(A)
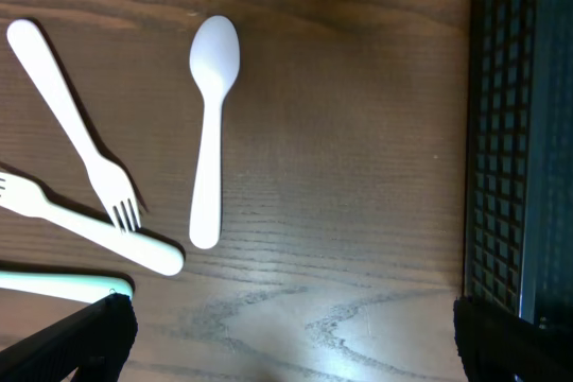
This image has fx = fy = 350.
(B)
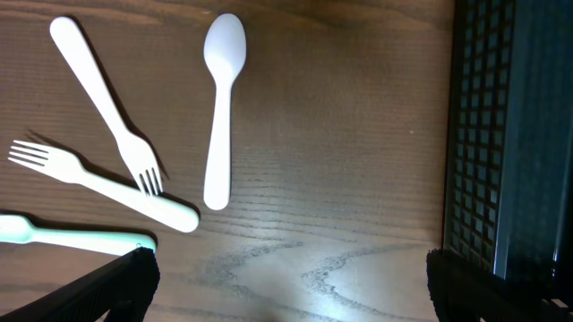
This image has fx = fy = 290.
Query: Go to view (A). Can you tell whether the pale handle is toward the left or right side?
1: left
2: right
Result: 1
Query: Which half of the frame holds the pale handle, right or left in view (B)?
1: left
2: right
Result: 1
